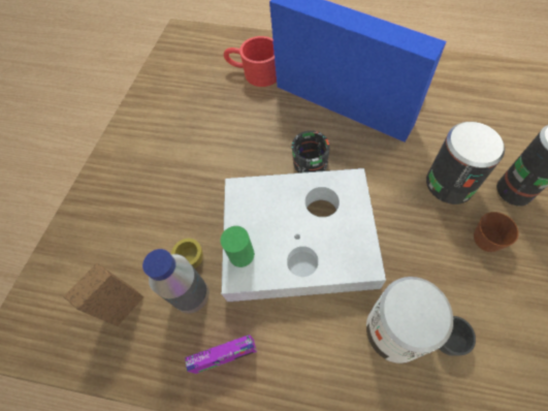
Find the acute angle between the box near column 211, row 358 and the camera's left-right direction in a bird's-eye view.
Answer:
16 deg.
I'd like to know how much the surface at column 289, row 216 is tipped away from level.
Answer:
0 deg.
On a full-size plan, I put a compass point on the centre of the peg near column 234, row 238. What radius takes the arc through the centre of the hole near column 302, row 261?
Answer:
0.079 meters.
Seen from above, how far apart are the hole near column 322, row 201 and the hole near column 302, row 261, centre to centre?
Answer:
0.090 meters.
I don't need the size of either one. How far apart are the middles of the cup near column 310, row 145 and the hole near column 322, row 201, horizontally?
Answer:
0.094 meters.
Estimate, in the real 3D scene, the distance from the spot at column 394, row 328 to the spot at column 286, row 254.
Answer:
0.167 meters.
